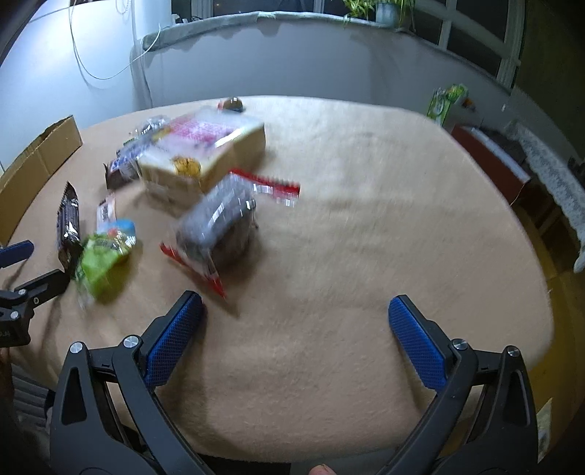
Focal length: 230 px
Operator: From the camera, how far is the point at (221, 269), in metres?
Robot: Looks like 0.124 m.
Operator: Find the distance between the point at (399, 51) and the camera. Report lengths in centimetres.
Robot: 51.5 cm from the camera.
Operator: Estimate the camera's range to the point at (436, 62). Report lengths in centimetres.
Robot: About 51.4 cm.
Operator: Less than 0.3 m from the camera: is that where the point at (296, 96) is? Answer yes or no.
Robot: No
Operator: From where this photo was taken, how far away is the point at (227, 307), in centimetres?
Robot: The point at (227, 307) sits about 11.0 cm away.
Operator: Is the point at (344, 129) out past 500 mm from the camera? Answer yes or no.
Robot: No
